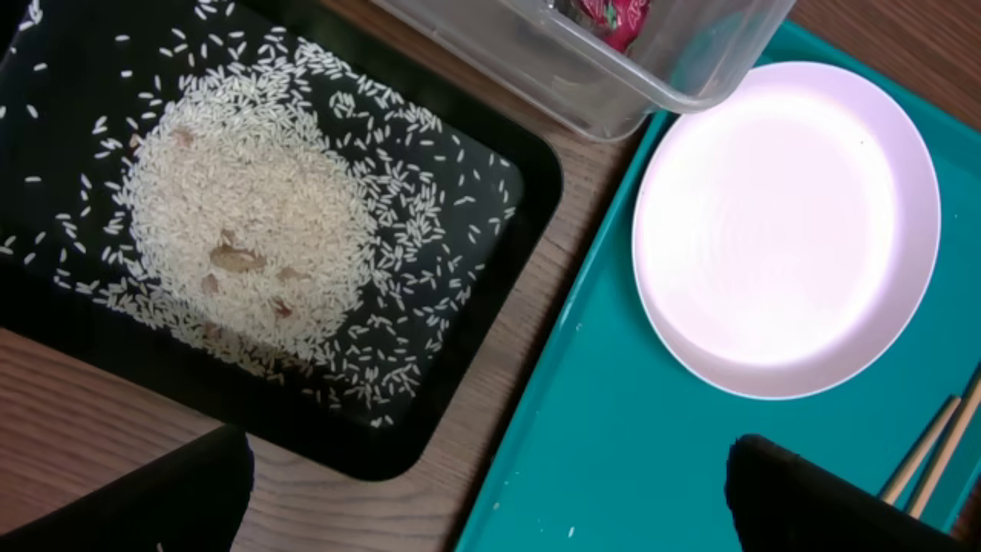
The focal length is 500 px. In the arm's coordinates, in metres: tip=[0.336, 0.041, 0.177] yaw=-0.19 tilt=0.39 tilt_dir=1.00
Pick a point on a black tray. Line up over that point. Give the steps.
Black tray: at (49, 315)
Where the gripper would land: (440, 306)
Gap right in the image ~ -0.190 m
Gap up in the image ~ 0.000 m
Image right, in the arm's axes = (cos(yaw), sin(yaw)) = (cos(-0.19), sin(-0.19)) = (0.982, -0.189)
Image up, in the arm's axes = (-sin(yaw), cos(yaw)) = (0.189, 0.982)
Move = gap right * image right + gap up * image up = -0.190 * (0.982, -0.189) + 0.000 * (0.189, 0.982) = (-0.187, 0.036) m
Target = tip + move = (0.336, 0.041) + (-0.187, 0.036) = (0.149, 0.077) m
Distance to move = sqrt((-0.187)**2 + 0.036**2) = 0.190 m
Lined up before the move (within 0.02 m)? 0.190 >= 0.02, so no
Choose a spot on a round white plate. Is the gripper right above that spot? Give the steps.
Round white plate: at (788, 212)
Where the gripper would land: (440, 306)
Gap right in the image ~ 0.203 m
Gap up in the image ~ 0.054 m
Image right, in the arm's axes = (cos(yaw), sin(yaw)) = (cos(-0.19), sin(-0.19)) = (0.982, -0.189)
Image up, in the arm's axes = (-sin(yaw), cos(yaw)) = (0.189, 0.982)
Move = gap right * image right + gap up * image up = 0.203 * (0.982, -0.189) + 0.054 * (0.189, 0.982) = (0.210, 0.015) m
Target = tip + move = (0.336, 0.041) + (0.210, 0.015) = (0.546, 0.056) m
Distance to move = sqrt(0.210**2 + 0.015**2) = 0.211 m
Lined up (within 0.02 m)? 0.211 >= 0.02, so no
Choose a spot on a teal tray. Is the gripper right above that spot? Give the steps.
Teal tray: at (604, 482)
Where the gripper would land: (440, 306)
Gap right in the image ~ 0.098 m
Gap up in the image ~ -0.109 m
Image right, in the arm's axes = (cos(yaw), sin(yaw)) = (cos(-0.19), sin(-0.19)) = (0.982, -0.189)
Image up, in the arm's axes = (-sin(yaw), cos(yaw)) = (0.189, 0.982)
Move = gap right * image right + gap up * image up = 0.098 * (0.982, -0.189) + (-0.109) * (0.189, 0.982) = (0.076, -0.126) m
Target = tip + move = (0.336, 0.041) + (0.076, -0.126) = (0.412, -0.085) m
Distance to move = sqrt(0.076**2 + (-0.126)**2) = 0.147 m
Lined up (within 0.02 m)? 0.147 >= 0.02, so no
